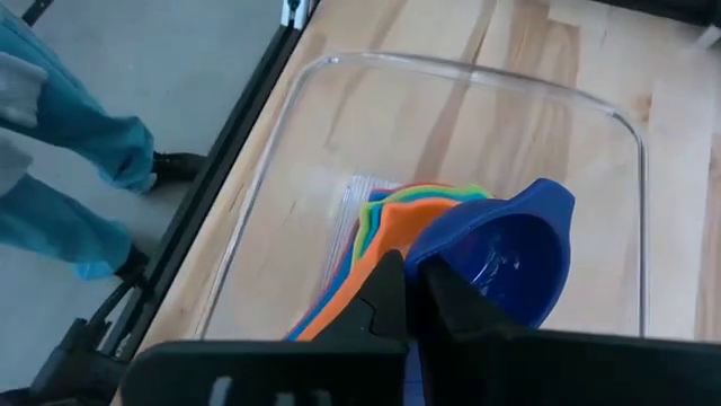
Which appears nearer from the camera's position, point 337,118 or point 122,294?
point 122,294

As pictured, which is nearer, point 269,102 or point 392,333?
point 392,333

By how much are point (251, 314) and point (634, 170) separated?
0.925ft

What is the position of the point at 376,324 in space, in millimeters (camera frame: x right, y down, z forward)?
(2, 21, 64)

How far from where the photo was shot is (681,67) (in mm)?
284

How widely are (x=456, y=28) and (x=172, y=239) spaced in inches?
10.97

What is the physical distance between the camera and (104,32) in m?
1.209

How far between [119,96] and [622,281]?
1.340 m

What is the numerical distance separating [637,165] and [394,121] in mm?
176

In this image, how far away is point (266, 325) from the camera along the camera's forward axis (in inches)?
9.15

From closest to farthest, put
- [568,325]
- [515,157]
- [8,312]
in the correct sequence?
[568,325] → [515,157] → [8,312]

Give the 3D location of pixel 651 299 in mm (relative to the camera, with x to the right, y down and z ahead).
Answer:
(180, 60, 227)

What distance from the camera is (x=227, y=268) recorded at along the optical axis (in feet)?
0.810

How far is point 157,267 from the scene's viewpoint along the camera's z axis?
0.248 m

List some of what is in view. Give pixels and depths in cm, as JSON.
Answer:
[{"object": "dark blue measuring cup", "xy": [496, 254], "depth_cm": 12.8}]

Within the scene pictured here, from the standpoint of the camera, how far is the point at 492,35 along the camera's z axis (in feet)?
0.994

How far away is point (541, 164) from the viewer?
0.262 m

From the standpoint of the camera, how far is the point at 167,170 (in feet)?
3.326
